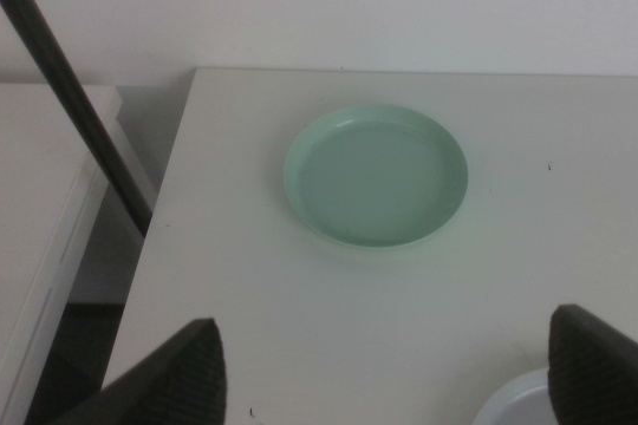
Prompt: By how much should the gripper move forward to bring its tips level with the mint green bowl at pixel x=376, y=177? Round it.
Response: Roughly 44 cm ahead of the tips.

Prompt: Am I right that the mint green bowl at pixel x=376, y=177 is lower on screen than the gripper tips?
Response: Nope.

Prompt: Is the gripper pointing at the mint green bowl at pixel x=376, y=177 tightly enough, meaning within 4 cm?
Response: Nope

